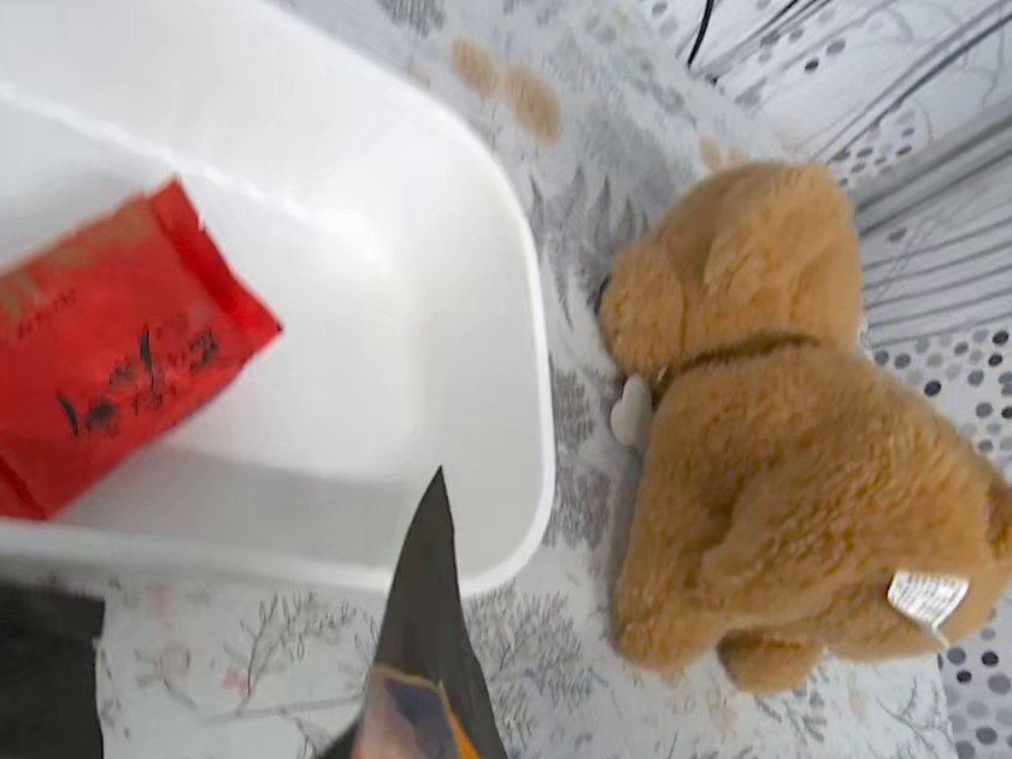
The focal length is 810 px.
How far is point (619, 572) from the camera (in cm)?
38.4
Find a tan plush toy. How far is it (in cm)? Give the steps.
Location: (815, 487)
Endpoints: (606, 293), (947, 640)
Span in the image = √((947 − 606)² + (640 − 293)²) = 487 px
Real span ≈ 20.7 cm
Distance from the camera = focal length × real span ÷ span in the image = 810 × 20.7 ÷ 487 = 34.4 cm
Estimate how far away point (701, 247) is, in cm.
37.8
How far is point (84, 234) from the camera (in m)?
0.232
